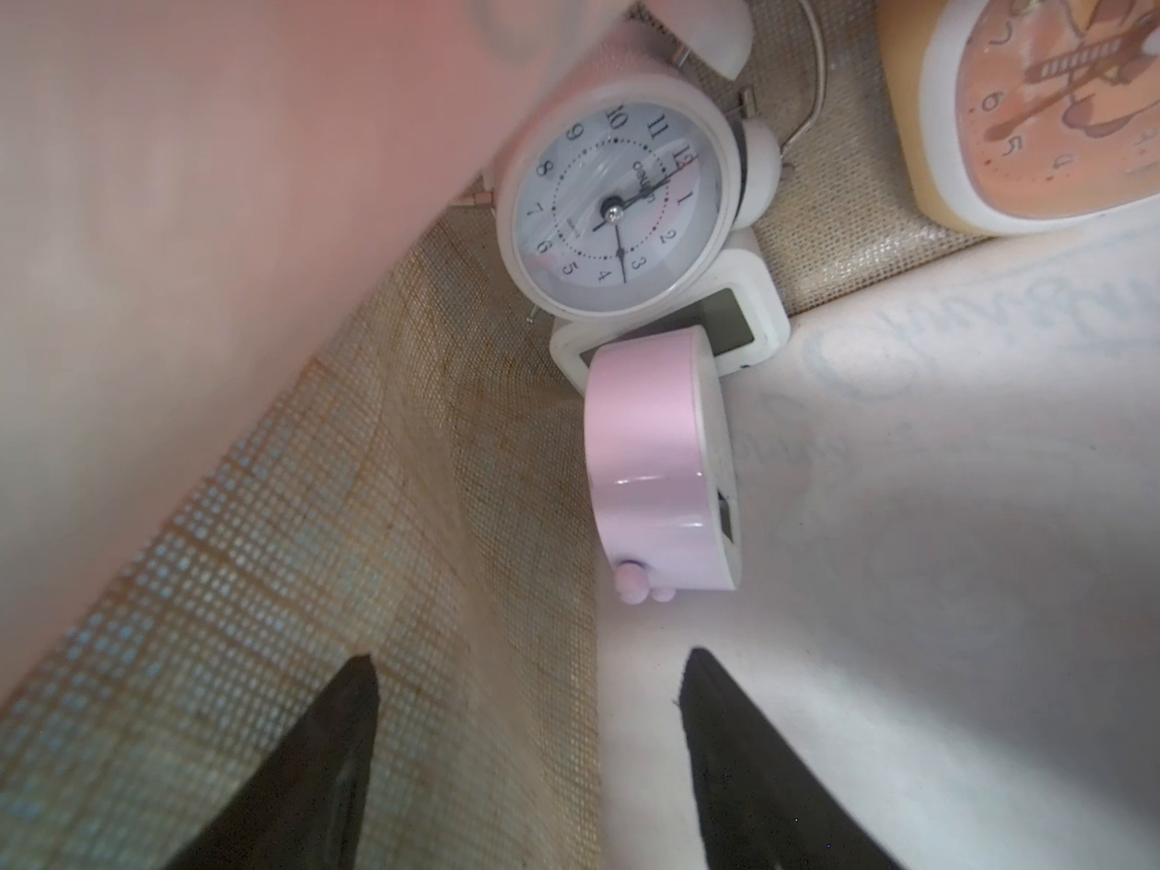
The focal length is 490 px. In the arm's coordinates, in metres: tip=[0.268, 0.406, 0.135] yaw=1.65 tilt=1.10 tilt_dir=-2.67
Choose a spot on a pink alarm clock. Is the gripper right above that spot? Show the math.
Pink alarm clock: at (666, 378)
Spot straight below the gripper: (717, 711)
Error right in the picture: about 0.022 m, after correcting for the viewing angle (in raw pixels, the point is left of the landing spot)
Error up in the picture: about 0.085 m
Picture right, in the arm's axes = (cos(yaw), sin(yaw)) = (cos(1.65), sin(1.65)) = (-0.079, 0.997)
Picture up, in the arm's axes = (-sin(yaw), cos(yaw)) = (-0.997, -0.079)
Move = error right * picture right + error up * picture up = 0.022 * (-0.079, 0.997) + 0.085 * (-0.997, -0.079) = (-0.086, 0.015) m
New position = tip + move = (0.268, 0.406) + (-0.086, 0.015) = (0.182, 0.421) m
Length of the move = sqrt((-0.086)^2 + 0.015^2) = 0.087 m
Lined up (within 0.02 m)? 0.087 >= 0.02, so no
